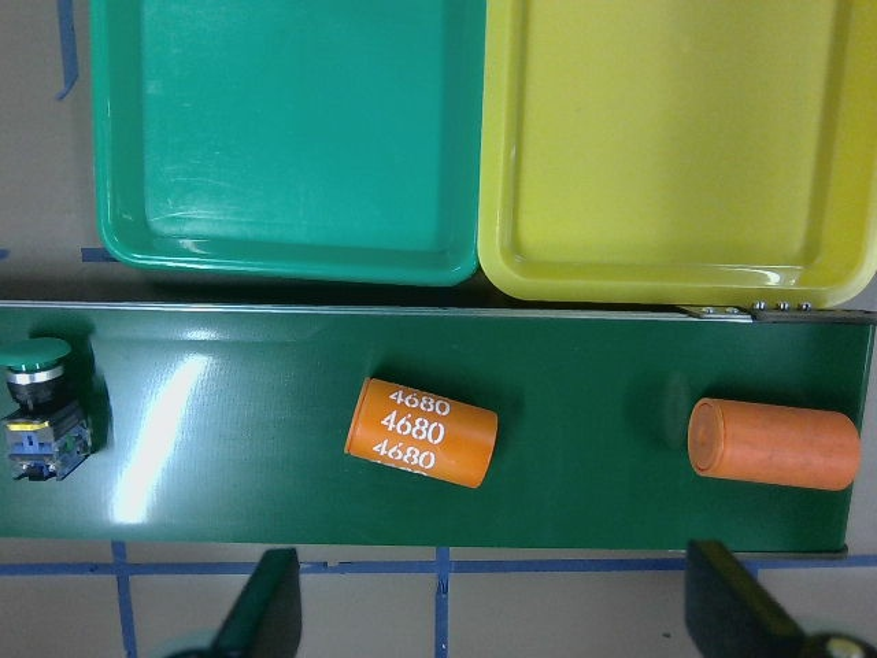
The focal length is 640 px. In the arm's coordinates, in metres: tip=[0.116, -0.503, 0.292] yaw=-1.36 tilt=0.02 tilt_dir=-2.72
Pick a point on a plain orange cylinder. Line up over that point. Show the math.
Plain orange cylinder: pixel (747, 442)
Spot straight below the gripper: (460, 378)
Offset right in the picture ≈ 0.162 m
Offset up in the picture ≈ -0.035 m
Picture right, in the arm's axes = (cos(yaw), sin(yaw)) = (cos(-1.36), sin(-1.36)) = (0.209, -0.978)
Picture up, in the arm's axes = (-sin(yaw), cos(yaw)) = (0.978, 0.209)
Move = offset right × picture right + offset up × picture up = 0.162 × (0.209, -0.978) + (-0.035) × (0.978, 0.209) = (0.000, -0.166) m
New position = tip + move = (0.116, -0.503) + (0.000, -0.166) = (0.116, -0.669) m
Distance to move = √(0.000² + (-0.166)²) = 0.166 m
Already lined up (within 0.02 m)? 0.166 ≥ 0.02, so no
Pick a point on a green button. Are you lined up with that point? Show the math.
Green button: pixel (32, 355)
Spot straight below the gripper: (460, 378)
Offset right in the picture ≈ -0.243 m
Offset up in the picture ≈ 0.021 m
Picture right, in the arm's axes = (cos(yaw), sin(yaw)) = (cos(-1.36), sin(-1.36)) = (0.209, -0.978)
Picture up, in the arm's axes = (-sin(yaw), cos(yaw)) = (0.978, 0.209)
Move = offset right × picture right + offset up × picture up = -0.243 × (0.209, -0.978) + 0.021 × (0.978, 0.209) = (-0.030, 0.242) m
New position = tip + move = (0.116, -0.503) + (-0.030, 0.242) = (0.086, -0.261) m
Distance to move = √((-0.030)² + 0.242²) = 0.244 m
Lined up (within 0.02 m)? 0.244 ≥ 0.02, so no
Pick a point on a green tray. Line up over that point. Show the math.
Green tray: pixel (284, 137)
Spot straight below the gripper: (460, 378)
Offset right in the picture ≈ -0.113 m
Offset up in the picture ≈ 0.152 m
Picture right, in the arm's axes = (cos(yaw), sin(yaw)) = (cos(-1.36), sin(-1.36)) = (0.209, -0.978)
Picture up, in the arm's axes = (-sin(yaw), cos(yaw)) = (0.978, 0.209)
Move = offset right × picture right + offset up × picture up = -0.113 × (0.209, -0.978) + 0.152 × (0.978, 0.209) = (0.125, 0.142) m
New position = tip + move = (0.116, -0.503) + (0.125, 0.142) = (0.241, -0.361) m
Distance to move = √(0.125² + 0.142²) = 0.189 m
Already lined up (within 0.02 m)? 0.189 ≥ 0.02, so no
